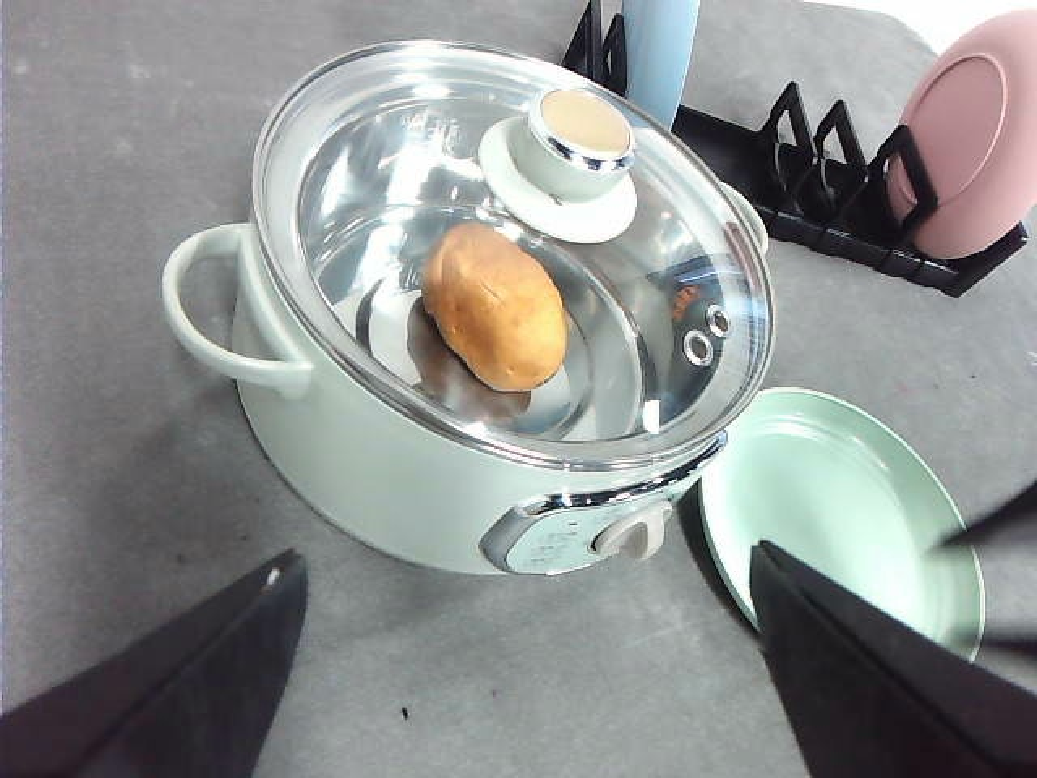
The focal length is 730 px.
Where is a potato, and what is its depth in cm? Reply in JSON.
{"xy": [495, 307], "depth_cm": 35.4}
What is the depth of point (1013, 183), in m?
0.56
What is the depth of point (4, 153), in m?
0.42
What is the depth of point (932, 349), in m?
0.64
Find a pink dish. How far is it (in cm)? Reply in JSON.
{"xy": [964, 136], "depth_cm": 59.9}
